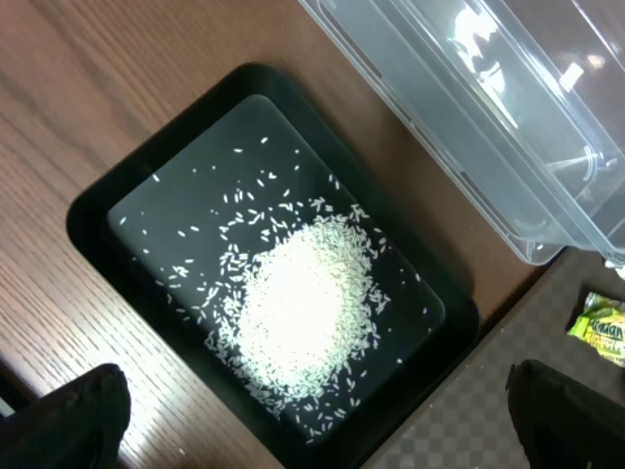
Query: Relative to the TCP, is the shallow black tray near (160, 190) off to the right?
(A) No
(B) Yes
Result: A
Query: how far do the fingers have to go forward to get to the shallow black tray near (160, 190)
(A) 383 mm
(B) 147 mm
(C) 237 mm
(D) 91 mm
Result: C
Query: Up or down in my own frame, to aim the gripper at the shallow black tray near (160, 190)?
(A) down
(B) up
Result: A
